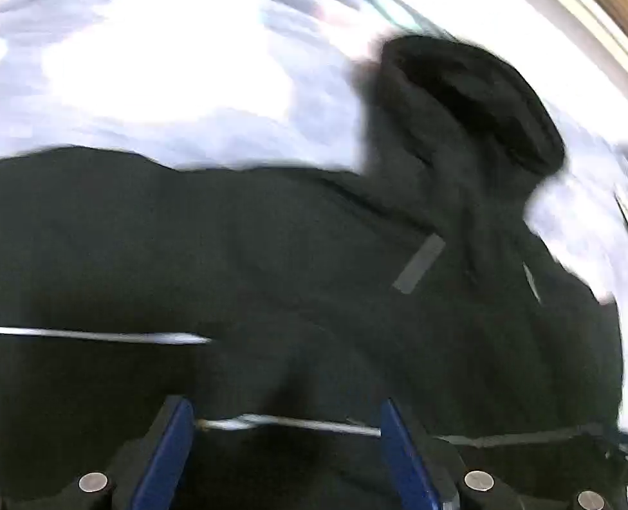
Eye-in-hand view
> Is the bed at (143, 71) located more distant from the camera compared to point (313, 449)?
Yes.
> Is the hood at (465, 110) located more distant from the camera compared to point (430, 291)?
Yes.
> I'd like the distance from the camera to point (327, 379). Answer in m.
0.228 m.
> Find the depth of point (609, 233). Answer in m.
0.556 m.
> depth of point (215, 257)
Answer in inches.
9.3 in.
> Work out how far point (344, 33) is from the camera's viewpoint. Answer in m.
0.468 m.
